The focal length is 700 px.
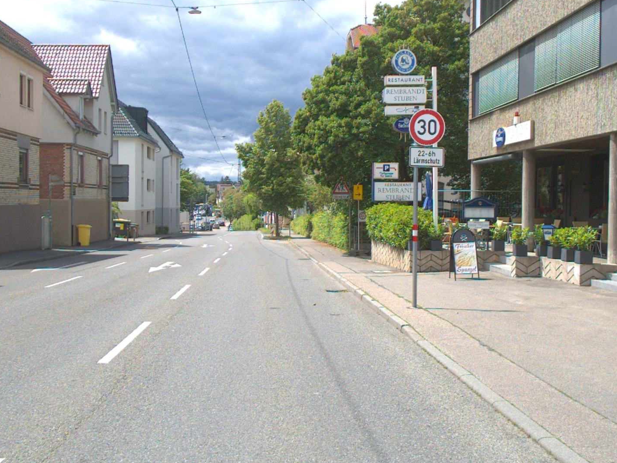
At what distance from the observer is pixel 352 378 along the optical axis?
6.90 metres

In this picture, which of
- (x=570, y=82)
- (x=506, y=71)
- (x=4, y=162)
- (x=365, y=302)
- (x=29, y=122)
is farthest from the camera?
(x=29, y=122)

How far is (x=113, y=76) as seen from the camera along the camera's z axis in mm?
43325

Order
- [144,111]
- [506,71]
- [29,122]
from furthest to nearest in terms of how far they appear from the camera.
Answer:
[144,111] → [29,122] → [506,71]

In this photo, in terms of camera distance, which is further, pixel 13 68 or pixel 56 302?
pixel 13 68

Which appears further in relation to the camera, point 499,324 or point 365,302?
point 365,302

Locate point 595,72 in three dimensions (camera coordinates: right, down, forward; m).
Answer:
(6.64, -3.50, 16.34)

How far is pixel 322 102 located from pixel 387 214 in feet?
27.6

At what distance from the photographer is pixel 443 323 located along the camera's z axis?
10177 millimetres

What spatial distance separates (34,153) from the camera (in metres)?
30.0

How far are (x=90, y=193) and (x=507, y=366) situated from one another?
35491 mm

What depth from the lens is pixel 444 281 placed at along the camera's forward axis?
16.6 metres

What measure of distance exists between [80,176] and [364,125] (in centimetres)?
1837

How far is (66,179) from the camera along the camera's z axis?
35733 mm

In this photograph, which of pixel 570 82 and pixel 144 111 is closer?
pixel 570 82

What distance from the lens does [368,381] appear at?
705 cm

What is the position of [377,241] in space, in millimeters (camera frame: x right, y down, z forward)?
(2466, 337, 25403)

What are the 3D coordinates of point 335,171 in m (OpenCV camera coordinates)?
(1.29, -2.71, 33.34)

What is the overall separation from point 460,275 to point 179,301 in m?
8.08

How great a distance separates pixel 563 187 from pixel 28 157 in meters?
21.3

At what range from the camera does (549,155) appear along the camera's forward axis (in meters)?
23.7

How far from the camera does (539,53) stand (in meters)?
20.0

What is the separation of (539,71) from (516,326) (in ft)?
40.0
